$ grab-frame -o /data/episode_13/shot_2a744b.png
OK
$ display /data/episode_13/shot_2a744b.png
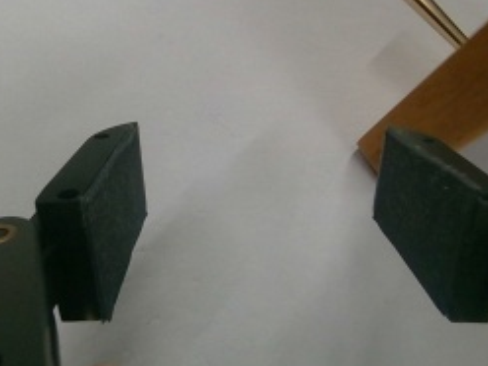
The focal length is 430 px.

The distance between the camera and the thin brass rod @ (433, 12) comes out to 20.2cm.
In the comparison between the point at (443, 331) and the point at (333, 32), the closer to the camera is the point at (443, 331).
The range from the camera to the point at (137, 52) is 15.8cm.
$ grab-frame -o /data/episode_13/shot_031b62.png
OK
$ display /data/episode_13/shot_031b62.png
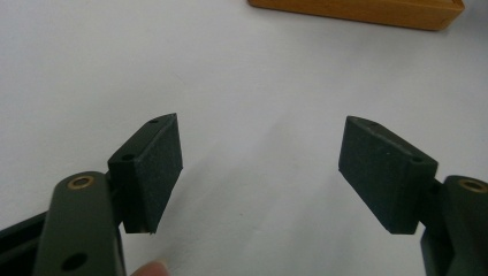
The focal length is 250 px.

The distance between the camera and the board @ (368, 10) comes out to 19.1cm.
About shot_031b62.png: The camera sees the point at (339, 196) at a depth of 13.0cm.
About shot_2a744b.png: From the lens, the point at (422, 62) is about 18.8cm away.
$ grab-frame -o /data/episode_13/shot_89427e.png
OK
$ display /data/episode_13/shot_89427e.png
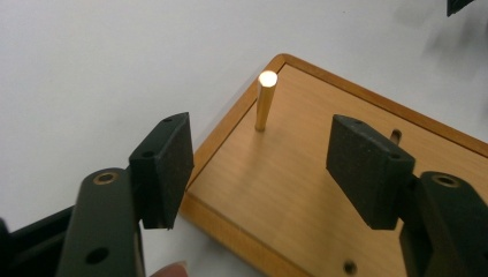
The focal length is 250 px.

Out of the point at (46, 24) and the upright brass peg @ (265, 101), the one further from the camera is the point at (46, 24).
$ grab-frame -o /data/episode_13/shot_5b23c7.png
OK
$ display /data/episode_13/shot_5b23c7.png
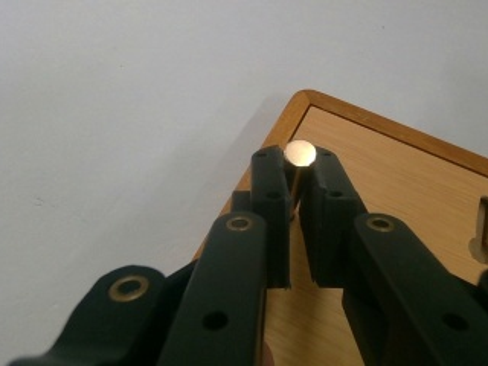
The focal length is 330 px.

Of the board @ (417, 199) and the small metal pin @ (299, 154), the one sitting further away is the board.
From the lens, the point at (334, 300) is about 9.8cm away.
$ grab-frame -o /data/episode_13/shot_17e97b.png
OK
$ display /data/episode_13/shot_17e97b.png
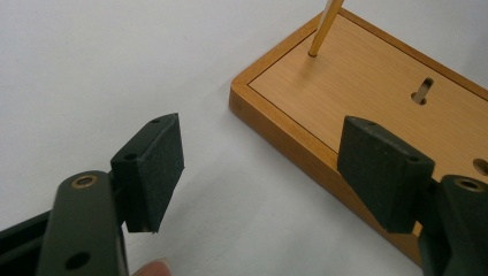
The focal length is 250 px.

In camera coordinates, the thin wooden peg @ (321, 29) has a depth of 14.3cm.
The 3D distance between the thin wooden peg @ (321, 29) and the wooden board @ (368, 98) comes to 4.8cm.
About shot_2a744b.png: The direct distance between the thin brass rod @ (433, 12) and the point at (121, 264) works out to 18.8cm.
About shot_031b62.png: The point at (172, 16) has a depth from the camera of 17.7cm.
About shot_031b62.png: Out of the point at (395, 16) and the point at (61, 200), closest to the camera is the point at (61, 200).
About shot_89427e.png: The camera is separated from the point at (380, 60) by 19.7cm.
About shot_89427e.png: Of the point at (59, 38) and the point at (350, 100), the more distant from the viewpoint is the point at (59, 38).
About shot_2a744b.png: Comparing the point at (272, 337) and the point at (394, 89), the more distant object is the point at (394, 89).
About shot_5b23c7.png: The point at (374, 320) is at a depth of 6.7cm.
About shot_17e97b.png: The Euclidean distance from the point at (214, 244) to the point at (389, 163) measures 8.2cm.
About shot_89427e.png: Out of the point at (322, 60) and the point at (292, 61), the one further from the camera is the point at (322, 60).
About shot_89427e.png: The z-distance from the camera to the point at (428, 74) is 19.2cm.
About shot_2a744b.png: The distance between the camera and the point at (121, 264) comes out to 9.2cm.
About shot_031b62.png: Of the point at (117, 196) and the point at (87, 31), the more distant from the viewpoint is the point at (87, 31).
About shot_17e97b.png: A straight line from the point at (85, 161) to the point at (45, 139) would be 2.6cm long.
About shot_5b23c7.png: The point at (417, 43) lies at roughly 20.8cm from the camera.
